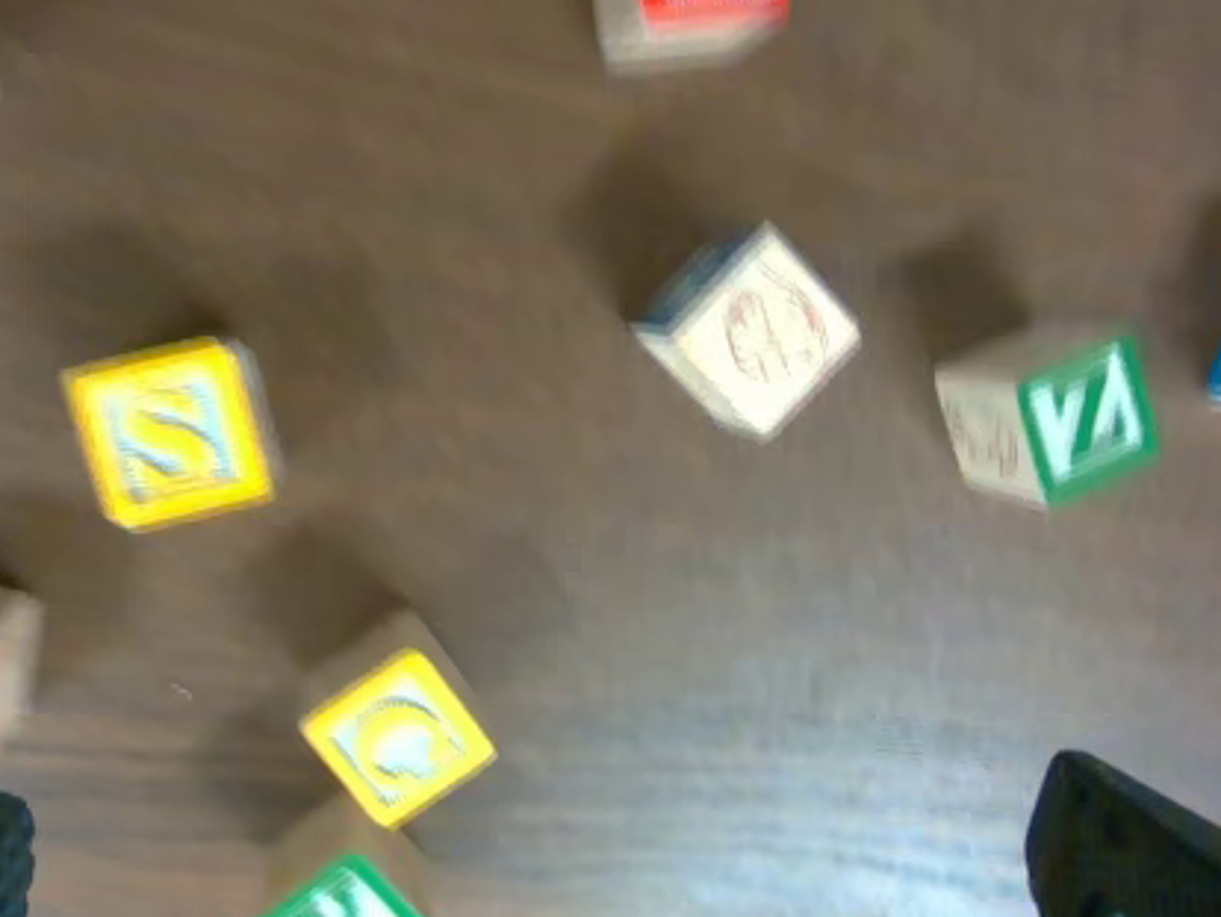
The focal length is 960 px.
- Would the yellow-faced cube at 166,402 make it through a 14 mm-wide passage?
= no
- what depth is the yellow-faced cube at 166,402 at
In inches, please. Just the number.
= 7.3
